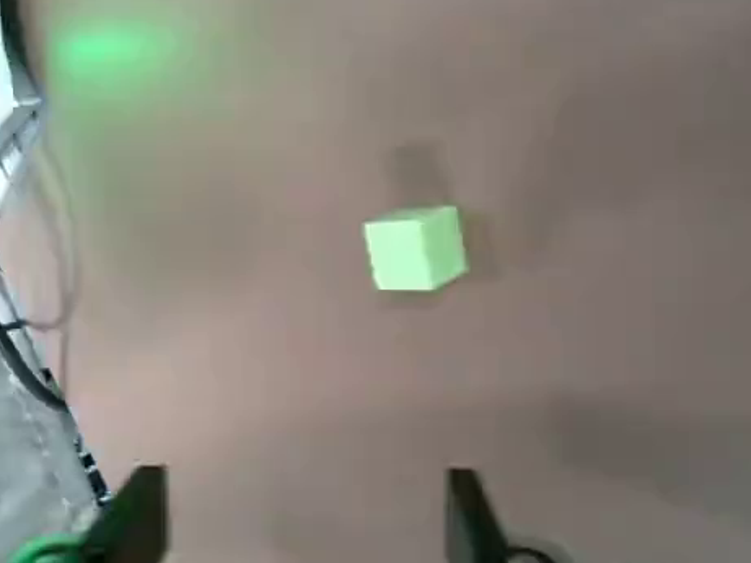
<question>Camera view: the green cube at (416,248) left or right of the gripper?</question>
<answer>right</answer>
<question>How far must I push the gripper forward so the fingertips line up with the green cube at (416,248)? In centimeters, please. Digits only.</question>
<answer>2.6</answer>
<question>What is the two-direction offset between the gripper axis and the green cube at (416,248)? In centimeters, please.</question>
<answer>right: 2.8 and up: 5.8</answer>
